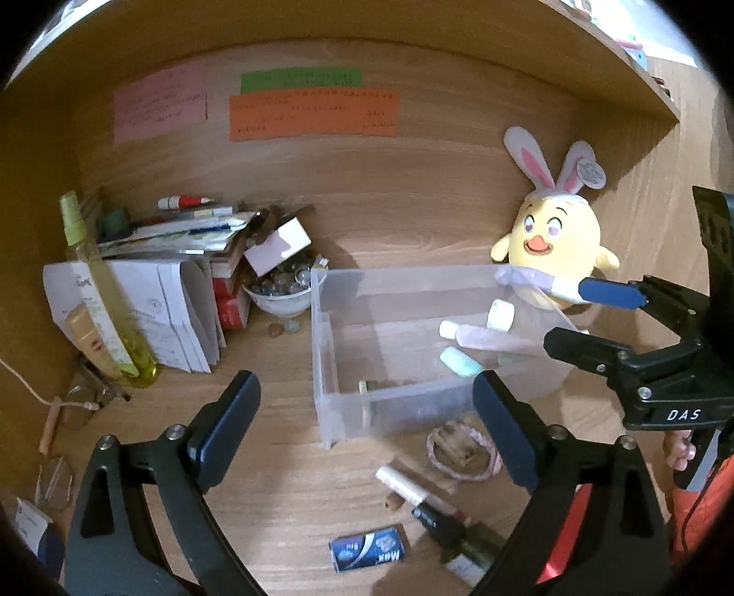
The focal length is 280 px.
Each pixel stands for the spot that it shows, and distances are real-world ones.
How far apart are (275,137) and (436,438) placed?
0.37 meters

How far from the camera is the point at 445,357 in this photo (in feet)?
0.93

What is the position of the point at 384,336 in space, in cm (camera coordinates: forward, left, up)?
(32.9, -2.1, -4.7)

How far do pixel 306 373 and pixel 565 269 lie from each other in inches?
13.56

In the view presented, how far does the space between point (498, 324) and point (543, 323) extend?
2.28 inches

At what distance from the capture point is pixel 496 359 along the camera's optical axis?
0.28 metres

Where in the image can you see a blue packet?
(369, 548)

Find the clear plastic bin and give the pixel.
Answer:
[321,348]

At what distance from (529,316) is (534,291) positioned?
0.110 feet

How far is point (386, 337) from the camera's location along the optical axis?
328 millimetres

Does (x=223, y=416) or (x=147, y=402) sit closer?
(x=223, y=416)

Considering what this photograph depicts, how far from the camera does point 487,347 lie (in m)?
0.28

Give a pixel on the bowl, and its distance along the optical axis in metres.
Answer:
(280,301), 0.300 metres

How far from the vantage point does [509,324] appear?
12.36 inches

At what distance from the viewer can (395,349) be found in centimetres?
31.3

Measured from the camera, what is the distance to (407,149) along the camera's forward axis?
0.33 meters

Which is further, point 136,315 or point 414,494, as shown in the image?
point 136,315

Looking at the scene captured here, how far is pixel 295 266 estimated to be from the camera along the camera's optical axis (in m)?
0.33

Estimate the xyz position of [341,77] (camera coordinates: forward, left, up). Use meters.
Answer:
(0.263, 0.030, 0.264)

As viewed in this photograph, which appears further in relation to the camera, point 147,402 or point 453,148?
point 453,148

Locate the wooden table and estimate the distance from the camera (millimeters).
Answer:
(283,464), 195 millimeters

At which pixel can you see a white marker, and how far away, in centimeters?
[403,488], 17.3 centimeters
